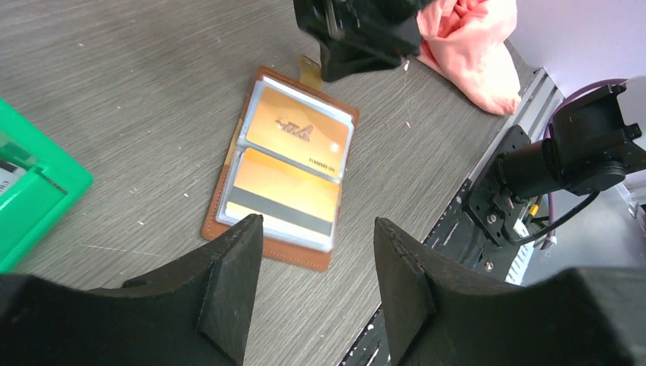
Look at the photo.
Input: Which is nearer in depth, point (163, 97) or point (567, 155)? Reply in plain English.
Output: The nearer to the camera, of point (163, 97) and point (567, 155), is point (163, 97).
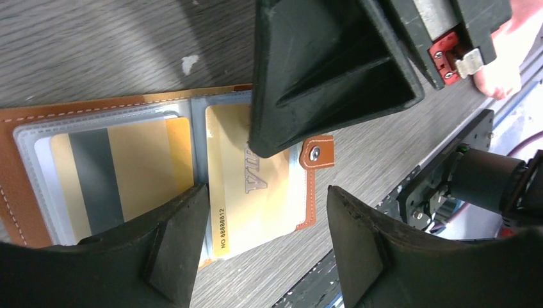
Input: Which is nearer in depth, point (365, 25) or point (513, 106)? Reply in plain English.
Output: The nearer to the camera, of point (365, 25) and point (513, 106), is point (365, 25).
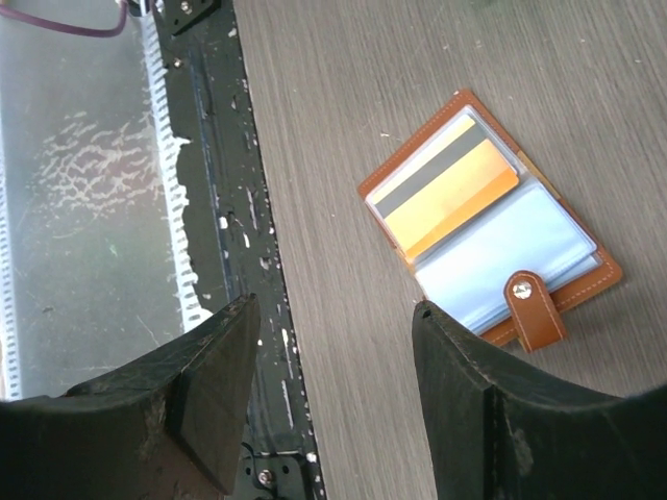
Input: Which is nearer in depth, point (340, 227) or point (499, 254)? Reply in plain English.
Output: The nearer to the camera, of point (340, 227) and point (499, 254), is point (499, 254).
